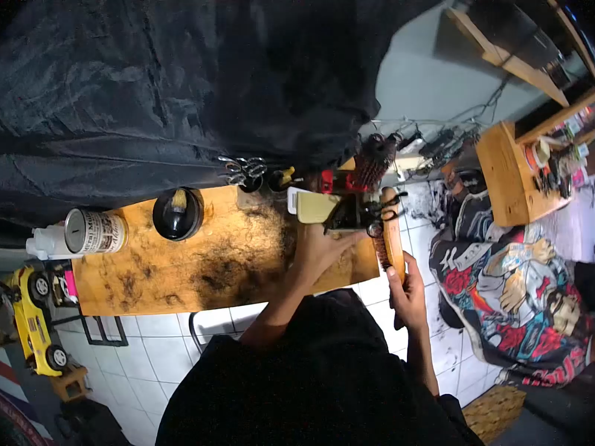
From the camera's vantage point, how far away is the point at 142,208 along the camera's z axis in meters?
0.413

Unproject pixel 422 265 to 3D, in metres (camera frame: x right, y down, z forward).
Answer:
(0.809, 0.272, 1.306)

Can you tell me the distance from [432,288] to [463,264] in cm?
35.1

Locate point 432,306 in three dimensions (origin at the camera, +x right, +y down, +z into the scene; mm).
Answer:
(907, 552, 1262)

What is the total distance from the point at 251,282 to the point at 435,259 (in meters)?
1.309

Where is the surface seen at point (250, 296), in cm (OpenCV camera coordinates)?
(-8.9, 13.9, 41.2)

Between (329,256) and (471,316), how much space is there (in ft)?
3.824

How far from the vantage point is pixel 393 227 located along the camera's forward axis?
358 mm

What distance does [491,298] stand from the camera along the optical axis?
723 mm

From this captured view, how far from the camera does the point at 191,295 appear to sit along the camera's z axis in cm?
40.2

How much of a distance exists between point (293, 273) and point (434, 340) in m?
1.492

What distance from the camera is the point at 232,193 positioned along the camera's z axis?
0.421 metres

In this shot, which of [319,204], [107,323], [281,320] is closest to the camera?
[319,204]

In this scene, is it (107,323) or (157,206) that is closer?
(157,206)

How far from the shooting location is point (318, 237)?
32.9 centimetres

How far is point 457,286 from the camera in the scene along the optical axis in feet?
3.295

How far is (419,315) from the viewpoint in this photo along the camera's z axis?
319 millimetres

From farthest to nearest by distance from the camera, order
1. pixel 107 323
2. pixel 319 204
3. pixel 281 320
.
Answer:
pixel 107 323 → pixel 281 320 → pixel 319 204

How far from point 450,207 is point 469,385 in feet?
5.539

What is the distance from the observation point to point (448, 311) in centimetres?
126.6

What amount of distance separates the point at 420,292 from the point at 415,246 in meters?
1.125
